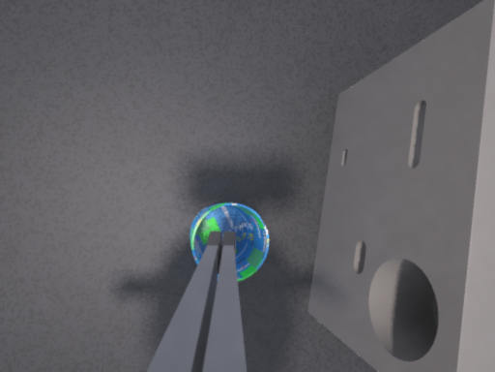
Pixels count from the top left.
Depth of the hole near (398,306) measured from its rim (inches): 1.8
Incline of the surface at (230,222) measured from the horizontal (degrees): 0
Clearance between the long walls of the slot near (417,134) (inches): 0.3
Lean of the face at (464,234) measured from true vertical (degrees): 0
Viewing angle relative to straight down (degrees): 13
